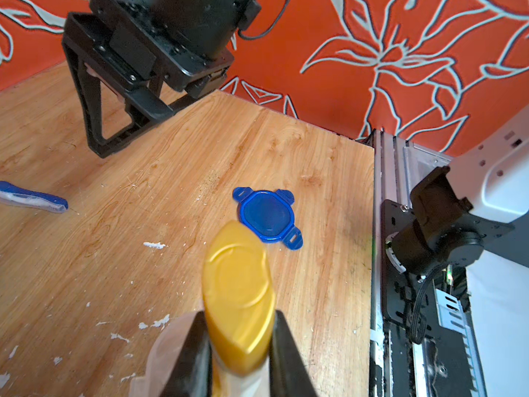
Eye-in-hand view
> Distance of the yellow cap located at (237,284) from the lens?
8.4 centimetres
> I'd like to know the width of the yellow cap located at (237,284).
2.4 centimetres
